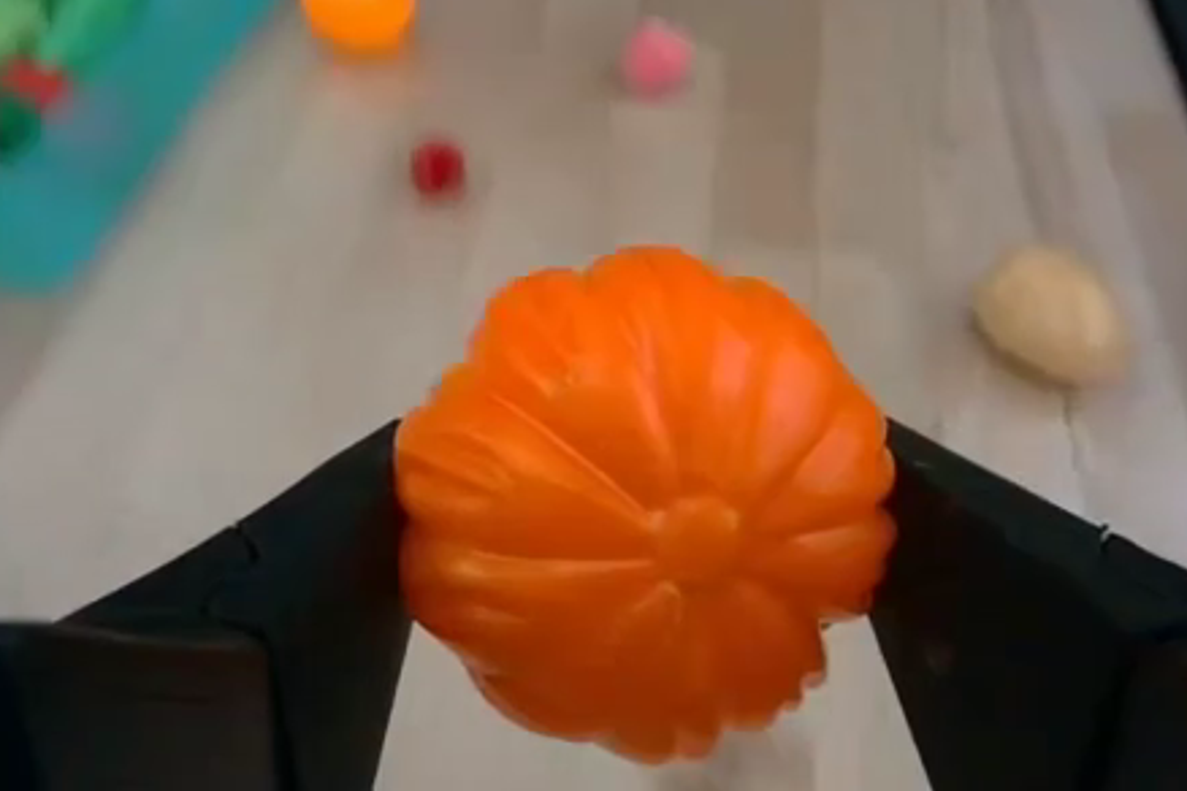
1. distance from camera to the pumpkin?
About 84mm.
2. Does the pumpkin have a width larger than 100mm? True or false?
False.
